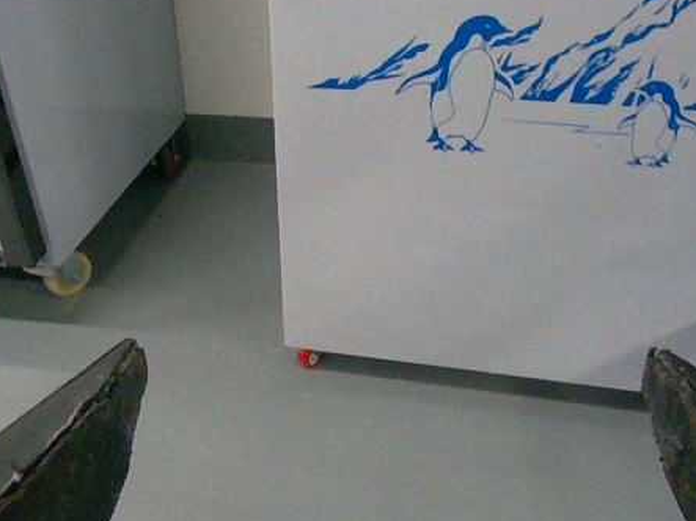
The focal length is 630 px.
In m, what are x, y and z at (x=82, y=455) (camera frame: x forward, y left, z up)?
(0.080, 0.034, -0.025)

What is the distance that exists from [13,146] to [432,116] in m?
0.482

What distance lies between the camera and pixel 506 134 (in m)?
0.543

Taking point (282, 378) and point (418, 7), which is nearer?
point (418, 7)

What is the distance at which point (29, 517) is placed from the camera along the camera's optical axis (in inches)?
2.74

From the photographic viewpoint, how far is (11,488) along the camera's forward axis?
6.7 centimetres

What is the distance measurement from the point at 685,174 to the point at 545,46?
169 millimetres

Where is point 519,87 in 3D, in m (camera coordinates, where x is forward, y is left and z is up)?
(0.530, -0.146, 0.148)

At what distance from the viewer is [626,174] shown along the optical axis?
0.554 metres

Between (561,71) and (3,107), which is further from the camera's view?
(3,107)

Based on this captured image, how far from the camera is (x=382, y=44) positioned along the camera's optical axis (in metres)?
0.521

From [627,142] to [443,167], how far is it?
158 millimetres

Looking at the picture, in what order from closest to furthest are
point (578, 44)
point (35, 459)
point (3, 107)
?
point (35, 459) → point (578, 44) → point (3, 107)

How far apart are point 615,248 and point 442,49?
0.246 meters

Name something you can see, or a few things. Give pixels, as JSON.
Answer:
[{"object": "tall grey-white cabinet", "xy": [40, 57]}]

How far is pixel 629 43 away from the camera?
0.496m

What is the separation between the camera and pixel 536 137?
540 millimetres

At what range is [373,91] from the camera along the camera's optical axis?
545 millimetres
